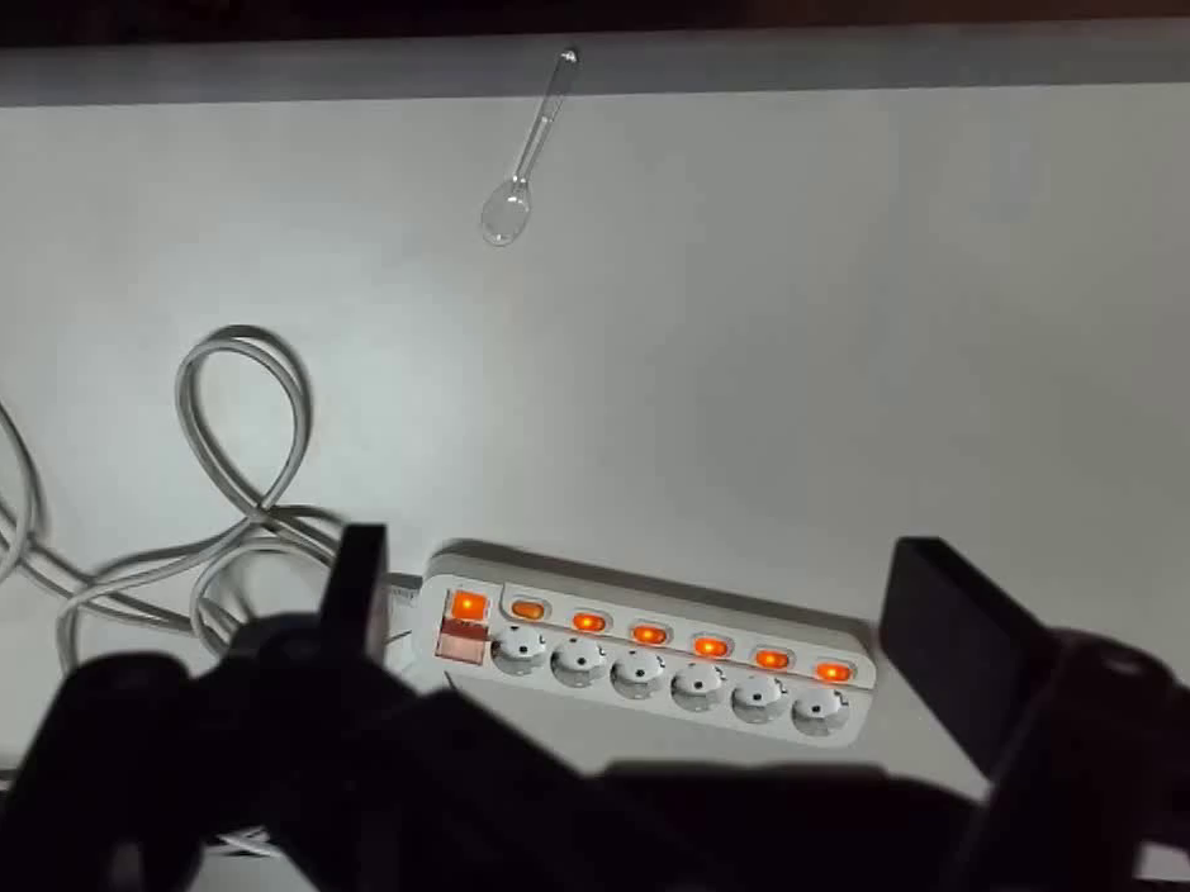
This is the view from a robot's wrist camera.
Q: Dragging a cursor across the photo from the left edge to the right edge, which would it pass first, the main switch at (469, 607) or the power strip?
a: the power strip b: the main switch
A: b
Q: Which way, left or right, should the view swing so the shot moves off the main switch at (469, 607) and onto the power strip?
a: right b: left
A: a
